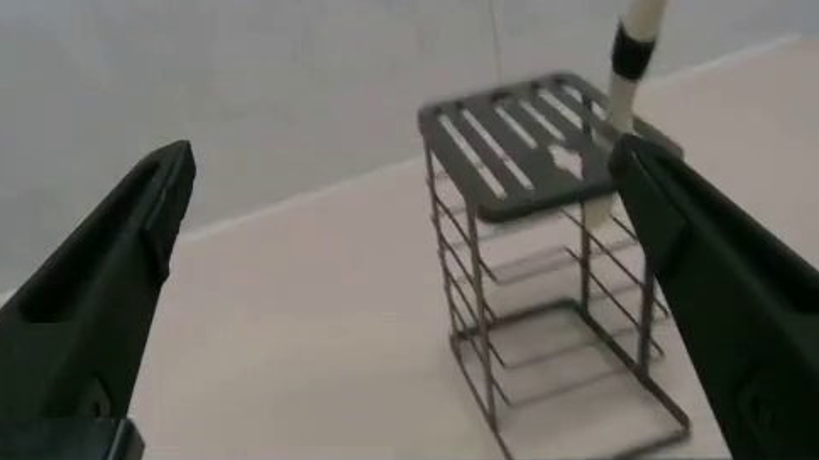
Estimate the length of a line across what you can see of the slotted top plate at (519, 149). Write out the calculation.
Actual size ≈ 8.9 cm
Endpoints: (443, 169), (610, 127)
Apparent size = √((610 - 443)² + (169 - 127)²) = 172 px
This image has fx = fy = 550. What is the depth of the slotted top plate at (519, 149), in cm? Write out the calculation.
Distance = focal length × actual size / apparent size = 550 × 8.9 / 172 = 28.5 cm
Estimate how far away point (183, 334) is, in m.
0.526
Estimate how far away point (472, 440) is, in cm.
36.4
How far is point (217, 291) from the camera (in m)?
0.577
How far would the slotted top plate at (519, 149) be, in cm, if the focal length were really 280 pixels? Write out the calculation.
Distance = focal length × actual size / apparent size = 280 × 8.9 / 172 = 14.5 cm
